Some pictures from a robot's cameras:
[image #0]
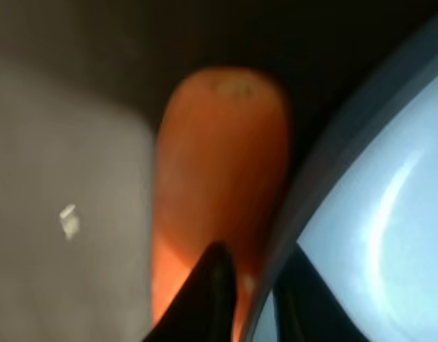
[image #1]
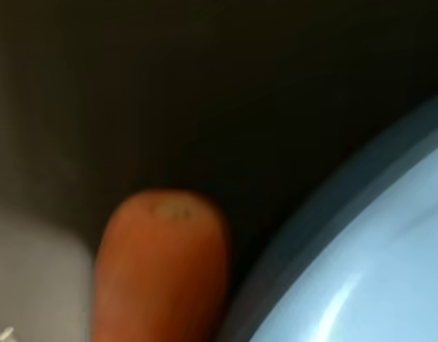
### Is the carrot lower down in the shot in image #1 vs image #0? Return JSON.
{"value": "yes"}

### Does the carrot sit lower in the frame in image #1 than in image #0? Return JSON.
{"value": "yes"}

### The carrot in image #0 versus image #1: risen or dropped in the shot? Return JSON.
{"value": "risen"}

